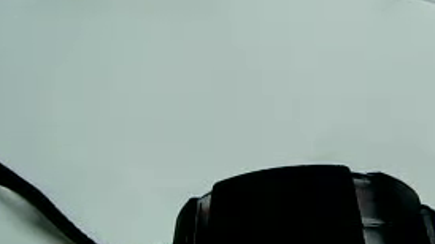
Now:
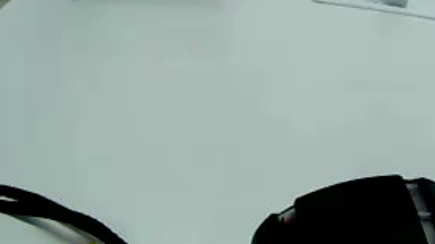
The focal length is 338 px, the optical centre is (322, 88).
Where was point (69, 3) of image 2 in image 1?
out of view
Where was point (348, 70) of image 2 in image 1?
[334, 46]
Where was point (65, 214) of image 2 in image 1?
[15, 181]
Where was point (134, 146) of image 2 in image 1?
[93, 111]
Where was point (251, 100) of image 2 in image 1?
[223, 70]
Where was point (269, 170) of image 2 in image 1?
[228, 146]
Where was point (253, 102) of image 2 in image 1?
[224, 72]
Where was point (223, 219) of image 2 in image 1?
[171, 196]
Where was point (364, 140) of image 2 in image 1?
[340, 122]
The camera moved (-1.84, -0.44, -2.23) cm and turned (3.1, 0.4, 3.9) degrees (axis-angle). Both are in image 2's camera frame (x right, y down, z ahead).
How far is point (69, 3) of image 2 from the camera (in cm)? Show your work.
In image 1: out of view, so can't triangulate
Estimated depth ~ 32.8 cm
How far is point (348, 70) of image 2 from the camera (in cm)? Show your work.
In image 1: (334, 46)
Lens distortion: small
With the camera's turn undone = (334, 46) rotated by (-3.1, -0.4, -3.9) degrees = (329, 64)
Parallax in x = 329 - 348 = -19 px
Pixels from centre = 329 - 322 = 7 px
Depth = (focal length * move right - pixels from centre * move ahead) / parallax = (338 * (-1.84) - 7 * (-2.23)) / (-19) = (-621.92 - (-15.61)) / (-19) = -606.31 / (-19) = 31.9 cm
